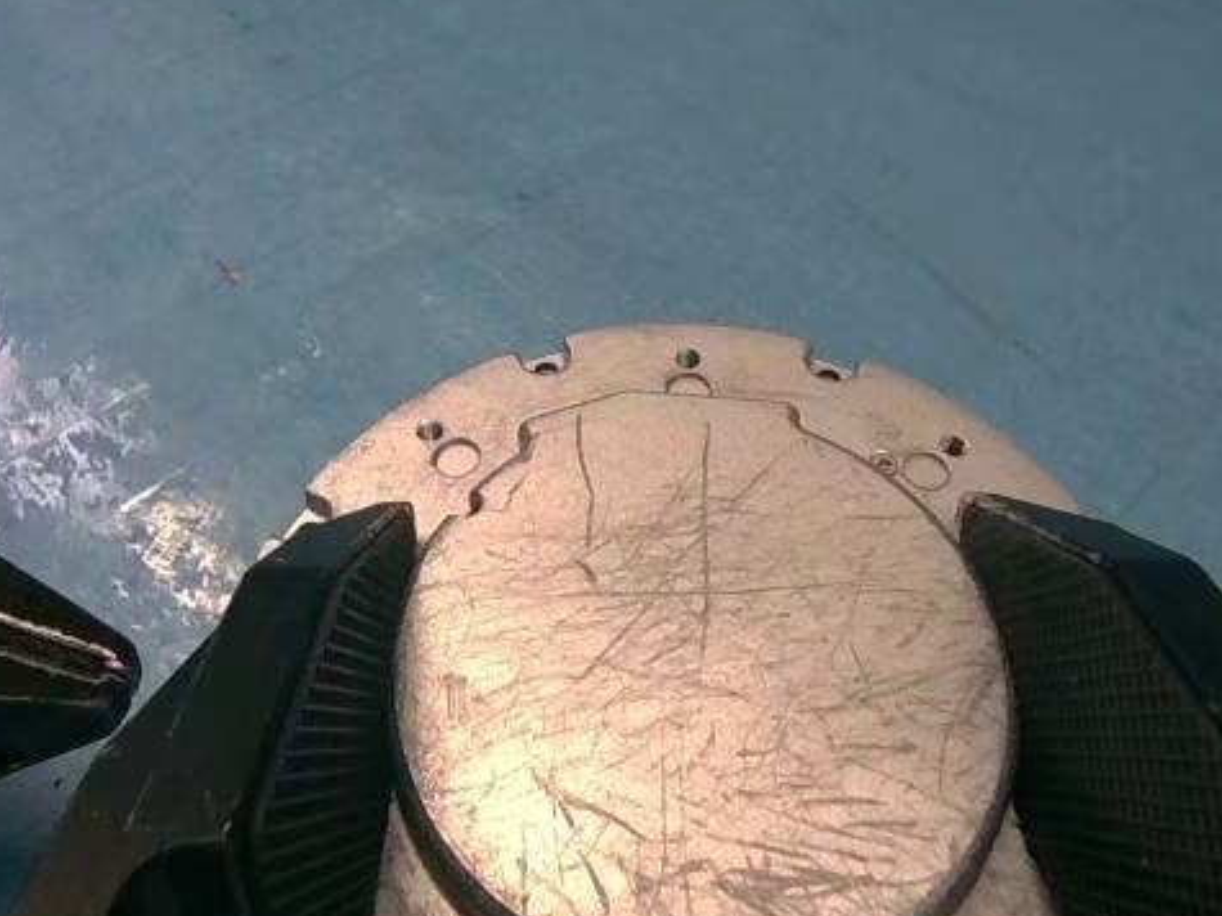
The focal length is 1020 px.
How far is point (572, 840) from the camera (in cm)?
8.1
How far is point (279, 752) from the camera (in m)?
0.067
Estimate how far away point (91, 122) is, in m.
0.227
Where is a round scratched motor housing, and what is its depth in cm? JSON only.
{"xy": [706, 716], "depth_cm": 8.8}
